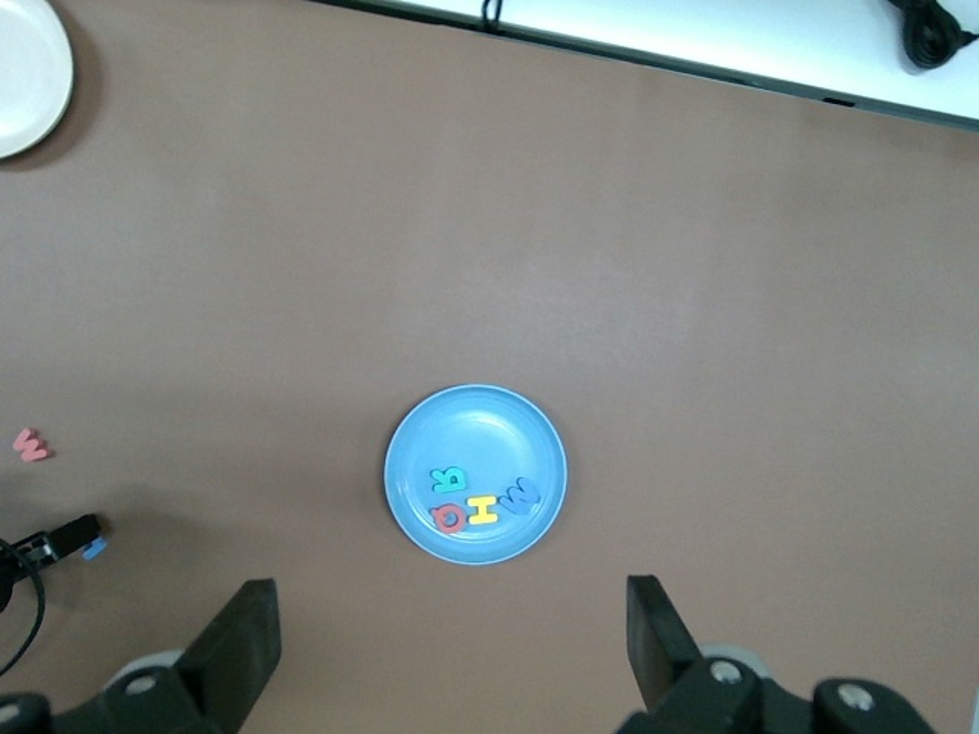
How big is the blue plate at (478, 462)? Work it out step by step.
True size ~ 19.6 cm
Opposite edges: (386, 474), (566, 474)
Apparent size = 566 - 386 = 180 px
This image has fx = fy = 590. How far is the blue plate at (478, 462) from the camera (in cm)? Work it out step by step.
Depth = focal length * true size / apparent size = 590 * 19.6 / 180 = 64.2 cm
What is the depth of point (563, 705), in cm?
67.8
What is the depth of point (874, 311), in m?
0.686
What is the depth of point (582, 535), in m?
0.674
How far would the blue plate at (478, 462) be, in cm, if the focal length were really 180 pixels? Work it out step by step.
Depth = focal length * true size / apparent size = 180 * 19.6 / 180 = 19.6 cm
